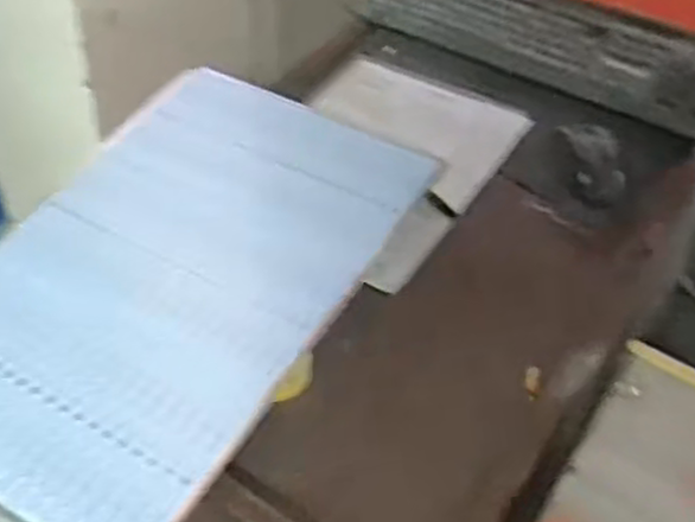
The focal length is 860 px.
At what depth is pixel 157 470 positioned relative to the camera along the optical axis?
573mm

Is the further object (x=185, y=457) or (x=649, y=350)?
(x=649, y=350)

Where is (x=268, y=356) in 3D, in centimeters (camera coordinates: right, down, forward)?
(-6.0, 7.1, 64.1)

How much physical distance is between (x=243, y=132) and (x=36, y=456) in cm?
39.7

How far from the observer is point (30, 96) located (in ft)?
4.575

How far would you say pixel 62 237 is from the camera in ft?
2.298

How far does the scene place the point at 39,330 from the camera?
64.2cm

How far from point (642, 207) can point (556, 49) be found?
0.705 feet

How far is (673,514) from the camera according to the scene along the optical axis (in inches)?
22.70

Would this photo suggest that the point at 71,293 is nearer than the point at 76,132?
Yes

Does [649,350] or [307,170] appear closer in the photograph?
[649,350]

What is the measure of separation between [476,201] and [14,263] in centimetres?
42.4

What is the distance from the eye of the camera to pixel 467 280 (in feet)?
2.469

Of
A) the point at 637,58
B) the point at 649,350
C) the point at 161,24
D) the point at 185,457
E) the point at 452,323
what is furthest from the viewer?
the point at 161,24

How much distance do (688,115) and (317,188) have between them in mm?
383

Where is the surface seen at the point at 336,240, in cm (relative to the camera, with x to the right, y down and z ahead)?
(-1.1, -1.8, 75.6)

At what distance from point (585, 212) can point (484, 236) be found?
0.388ft

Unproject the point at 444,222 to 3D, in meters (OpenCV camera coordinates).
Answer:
(0.087, -0.036, 0.814)

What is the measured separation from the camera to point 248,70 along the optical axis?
1634 millimetres

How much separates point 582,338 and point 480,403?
0.332 feet

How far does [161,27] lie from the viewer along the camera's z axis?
162.0 cm

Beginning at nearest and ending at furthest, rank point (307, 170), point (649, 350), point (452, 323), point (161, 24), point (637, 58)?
point (649, 350) → point (452, 323) → point (307, 170) → point (637, 58) → point (161, 24)

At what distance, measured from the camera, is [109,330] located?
64.9 centimetres
